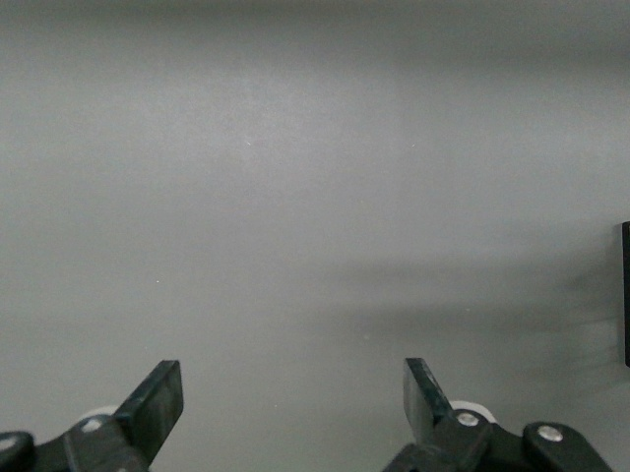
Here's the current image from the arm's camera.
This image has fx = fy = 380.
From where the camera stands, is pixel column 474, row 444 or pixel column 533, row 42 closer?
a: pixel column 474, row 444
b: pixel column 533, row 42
a
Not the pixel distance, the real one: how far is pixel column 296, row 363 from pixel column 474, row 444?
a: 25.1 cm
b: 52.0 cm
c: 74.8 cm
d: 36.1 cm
b
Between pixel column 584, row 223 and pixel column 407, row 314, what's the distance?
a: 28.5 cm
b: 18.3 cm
a
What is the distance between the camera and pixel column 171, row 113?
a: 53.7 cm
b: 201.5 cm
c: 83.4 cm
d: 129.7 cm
a
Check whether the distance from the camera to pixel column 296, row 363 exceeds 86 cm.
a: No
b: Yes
a
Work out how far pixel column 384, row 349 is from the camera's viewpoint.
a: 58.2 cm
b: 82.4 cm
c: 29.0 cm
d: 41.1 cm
a
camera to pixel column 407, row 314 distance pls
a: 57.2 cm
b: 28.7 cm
a
